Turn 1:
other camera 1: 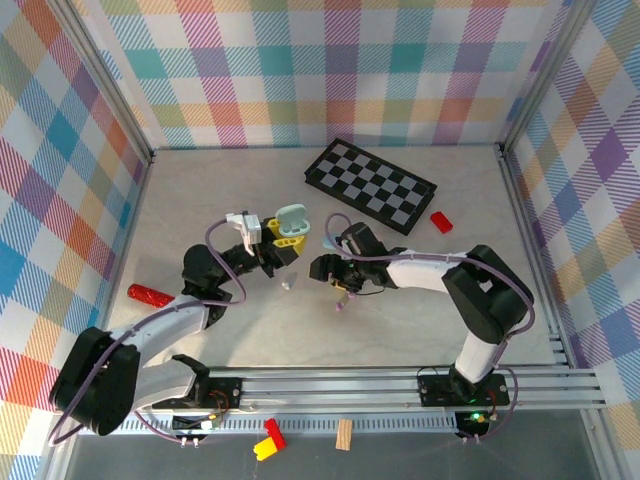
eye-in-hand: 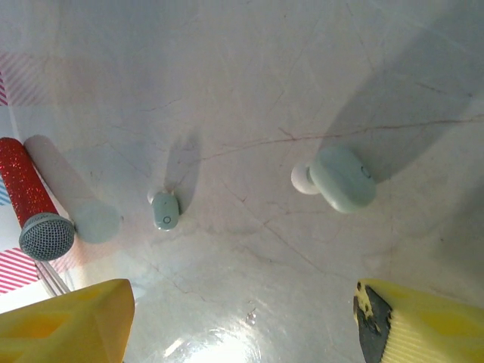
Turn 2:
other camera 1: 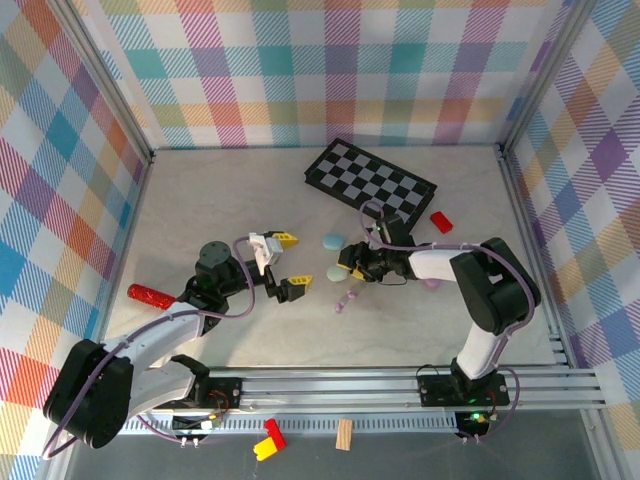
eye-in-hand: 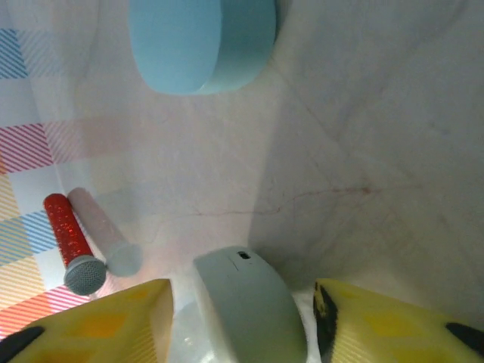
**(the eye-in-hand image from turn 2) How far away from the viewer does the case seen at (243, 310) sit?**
Estimated at 0.089 m.

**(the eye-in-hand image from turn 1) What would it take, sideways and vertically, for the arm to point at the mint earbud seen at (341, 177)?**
0.028 m to the right and 0.036 m up to line up with the mint earbud seen at (341, 177).

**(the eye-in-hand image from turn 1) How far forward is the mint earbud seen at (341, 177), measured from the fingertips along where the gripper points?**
The mint earbud seen at (341, 177): 0.011 m.

